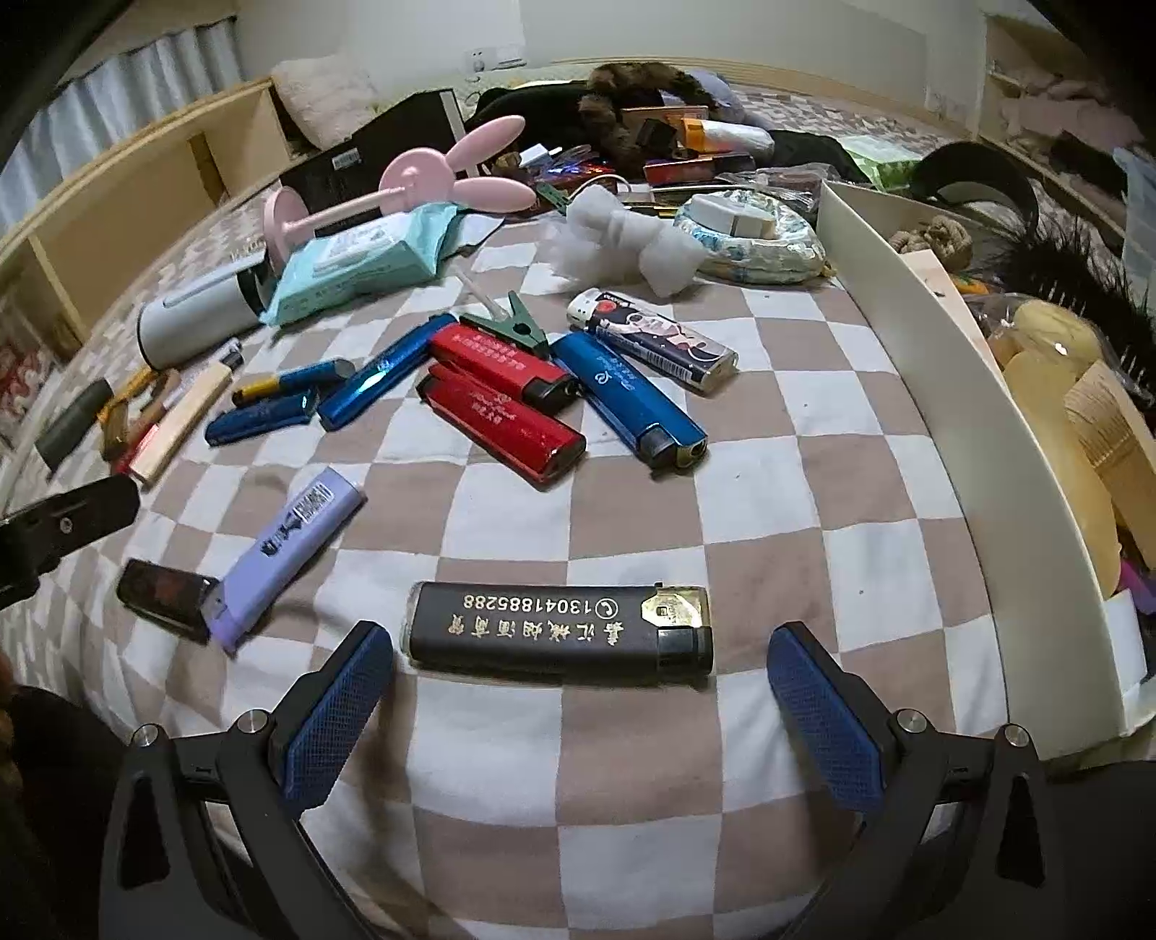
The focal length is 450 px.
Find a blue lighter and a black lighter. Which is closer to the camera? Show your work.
Blue lighter: at (628, 398), depth ≈ 15.2 cm
Black lighter: at (560, 633), depth ≈ 10.5 cm
Comparison: 10.5 < 15.2
Closer: black lighter
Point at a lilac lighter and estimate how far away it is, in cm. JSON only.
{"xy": [288, 549], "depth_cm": 12.6}
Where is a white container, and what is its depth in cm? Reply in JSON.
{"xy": [939, 377], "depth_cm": 12.7}
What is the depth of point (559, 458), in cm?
14.3
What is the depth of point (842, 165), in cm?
26.1
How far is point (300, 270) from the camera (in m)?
0.24
